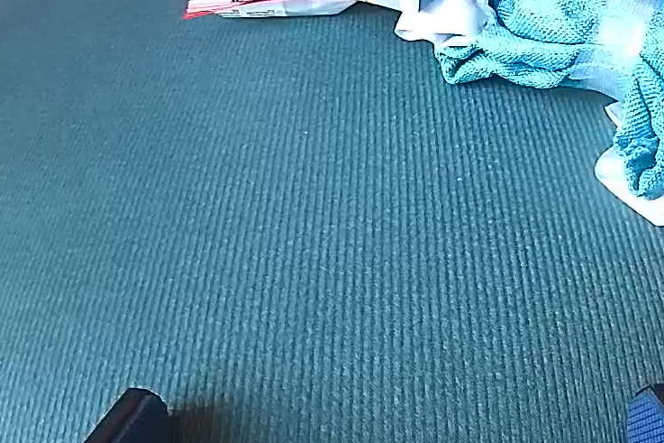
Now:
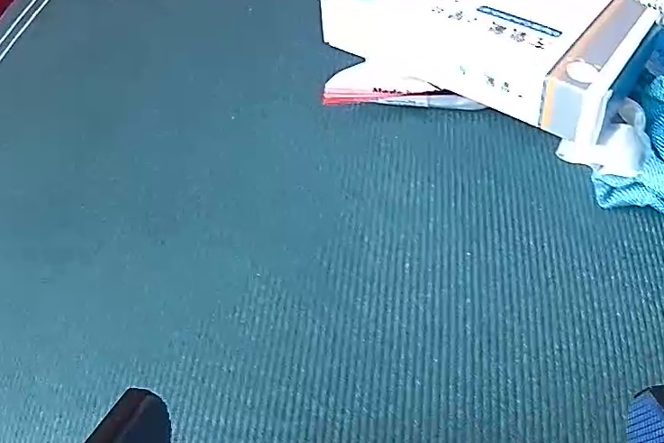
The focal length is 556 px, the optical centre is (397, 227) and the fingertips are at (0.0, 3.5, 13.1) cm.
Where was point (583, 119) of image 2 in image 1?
out of view
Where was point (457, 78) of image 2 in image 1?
out of view
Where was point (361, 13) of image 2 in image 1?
out of view
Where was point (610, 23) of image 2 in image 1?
out of view
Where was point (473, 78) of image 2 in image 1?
out of view
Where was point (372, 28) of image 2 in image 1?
out of view
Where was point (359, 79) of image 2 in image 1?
out of view
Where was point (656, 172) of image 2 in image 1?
[493, 35]
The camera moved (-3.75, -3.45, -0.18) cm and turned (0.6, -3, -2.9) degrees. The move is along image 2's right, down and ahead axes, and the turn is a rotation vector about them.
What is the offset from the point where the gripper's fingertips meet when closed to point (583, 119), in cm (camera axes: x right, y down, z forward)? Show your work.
Match in image 1: out of view, so can't triangulate
Estimated depth: about 13.9 cm
Right of the camera: about 4.9 cm
Down from the camera: about -2.9 cm
Offset = (right, down, depth) - fingertips = (4.9, -2.9, 13.9) - (0.0, 3.5, 13.1) = (4.9, -6.4, 0.8) cm
Is that point where the fingertips would close? no
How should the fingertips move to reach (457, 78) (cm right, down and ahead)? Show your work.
Match in image 1: out of view, so can't triangulate
Estimated depth: about 15.9 cm
Right of the camera: about 1.8 cm
Down from the camera: about -4.4 cm
Offset = (right, down, depth) - fingertips = (1.8, -4.4, 15.9) - (0.0, 3.5, 13.1) = (1.8, -7.9, 2.8) cm
Is that point where the fingertips would close? no
